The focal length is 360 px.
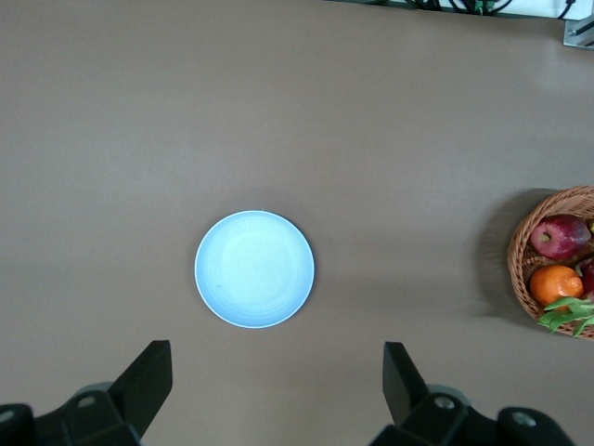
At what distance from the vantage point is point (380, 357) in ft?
2.100

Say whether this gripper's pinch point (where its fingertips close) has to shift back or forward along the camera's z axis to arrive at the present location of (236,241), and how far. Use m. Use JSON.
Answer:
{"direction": "forward", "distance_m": 0.448}

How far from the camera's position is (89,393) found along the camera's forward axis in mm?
108

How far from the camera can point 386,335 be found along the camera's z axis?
2.095 feet

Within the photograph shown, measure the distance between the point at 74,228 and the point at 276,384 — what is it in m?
0.441

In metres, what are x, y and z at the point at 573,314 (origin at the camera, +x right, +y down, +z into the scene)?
(0.407, 0.130, 0.531)

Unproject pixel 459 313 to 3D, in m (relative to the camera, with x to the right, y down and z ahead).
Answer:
(0.286, 0.155, 0.641)

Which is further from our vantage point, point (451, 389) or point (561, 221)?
point (451, 389)

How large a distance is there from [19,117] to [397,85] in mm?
639

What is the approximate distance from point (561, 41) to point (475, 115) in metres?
0.197

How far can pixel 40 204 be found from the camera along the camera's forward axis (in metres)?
0.605

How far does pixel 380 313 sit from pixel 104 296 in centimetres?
48.1

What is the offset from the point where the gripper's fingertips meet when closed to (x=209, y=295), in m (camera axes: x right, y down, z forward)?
(-0.143, 0.053, 0.445)

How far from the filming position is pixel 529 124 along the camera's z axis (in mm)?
627

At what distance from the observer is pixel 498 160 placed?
0.628 metres

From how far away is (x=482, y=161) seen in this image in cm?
62.7

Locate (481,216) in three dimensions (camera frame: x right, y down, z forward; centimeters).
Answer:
(32.1, -1.8, 63.3)

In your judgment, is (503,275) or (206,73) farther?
(503,275)

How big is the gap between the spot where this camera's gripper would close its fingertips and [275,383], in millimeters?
521

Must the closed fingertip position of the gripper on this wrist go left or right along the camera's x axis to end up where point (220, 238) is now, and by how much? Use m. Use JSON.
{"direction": "left", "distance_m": 0.123}

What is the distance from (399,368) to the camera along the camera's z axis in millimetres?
127

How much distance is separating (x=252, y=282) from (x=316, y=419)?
0.276 metres

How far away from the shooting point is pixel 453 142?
0.624 meters

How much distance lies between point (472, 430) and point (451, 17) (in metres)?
0.692
